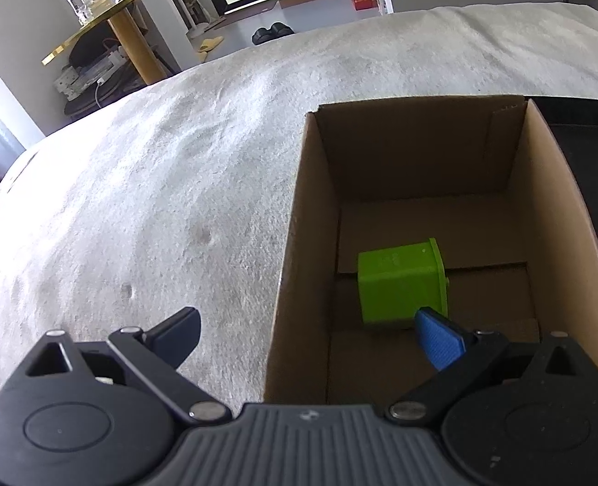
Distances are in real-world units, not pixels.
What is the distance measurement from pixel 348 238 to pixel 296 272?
100 millimetres

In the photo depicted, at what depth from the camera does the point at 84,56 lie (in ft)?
3.921

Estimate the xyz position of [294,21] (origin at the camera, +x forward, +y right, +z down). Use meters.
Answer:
(1.890, -0.035, -1.432)

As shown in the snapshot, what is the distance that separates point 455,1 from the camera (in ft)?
3.572

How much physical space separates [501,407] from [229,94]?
56.1cm

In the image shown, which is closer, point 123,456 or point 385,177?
point 123,456

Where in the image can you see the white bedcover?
(175, 180)

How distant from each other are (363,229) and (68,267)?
1.248 feet

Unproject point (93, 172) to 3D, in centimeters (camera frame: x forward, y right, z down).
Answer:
(52.6, -37.1, -12.1)

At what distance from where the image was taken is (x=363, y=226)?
0.249 meters

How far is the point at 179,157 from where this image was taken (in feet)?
1.423

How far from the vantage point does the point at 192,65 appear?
160.2cm

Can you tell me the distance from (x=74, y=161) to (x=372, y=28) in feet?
2.146

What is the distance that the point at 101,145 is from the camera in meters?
0.589

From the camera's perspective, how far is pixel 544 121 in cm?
14.8

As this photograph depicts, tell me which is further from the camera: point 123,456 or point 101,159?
point 101,159

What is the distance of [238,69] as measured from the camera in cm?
56.8

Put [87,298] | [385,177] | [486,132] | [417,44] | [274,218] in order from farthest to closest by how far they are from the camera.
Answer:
[417,44], [87,298], [274,218], [385,177], [486,132]
